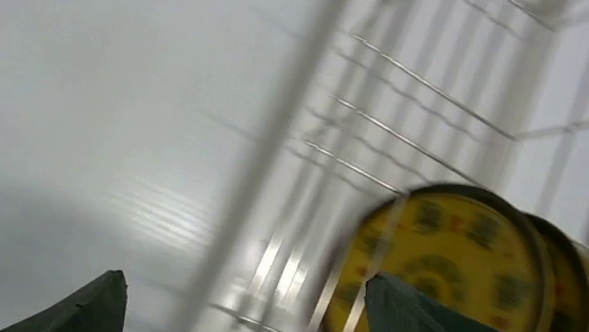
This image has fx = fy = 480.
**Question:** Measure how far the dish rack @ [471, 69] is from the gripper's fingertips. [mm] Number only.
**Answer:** 370

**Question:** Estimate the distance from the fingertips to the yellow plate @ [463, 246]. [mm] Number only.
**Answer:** 209

